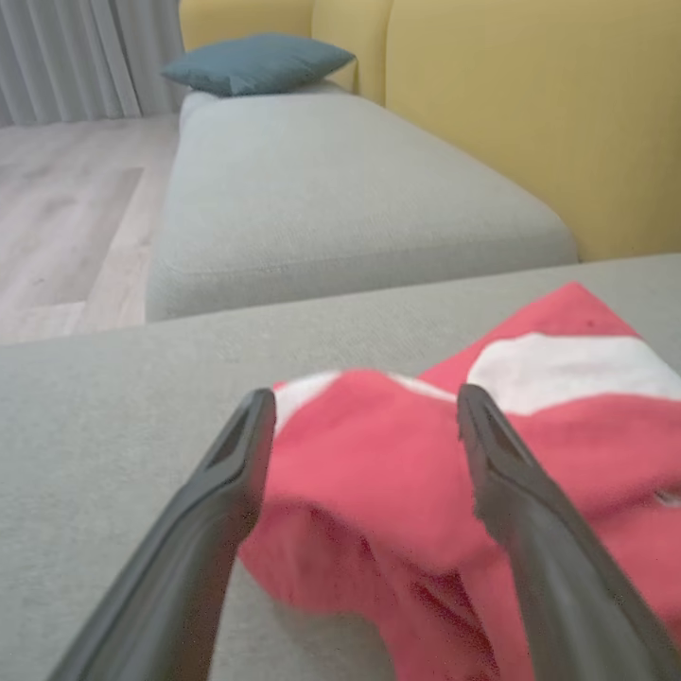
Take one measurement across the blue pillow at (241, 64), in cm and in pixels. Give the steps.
True span ≈ 63.3 cm
Endpoints: (163, 69), (352, 58)
Apparent span = √((352 − 163)² + (69 − 58)²) = 189 px
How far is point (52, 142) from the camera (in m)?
2.480
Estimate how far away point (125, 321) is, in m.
1.031
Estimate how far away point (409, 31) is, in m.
1.157
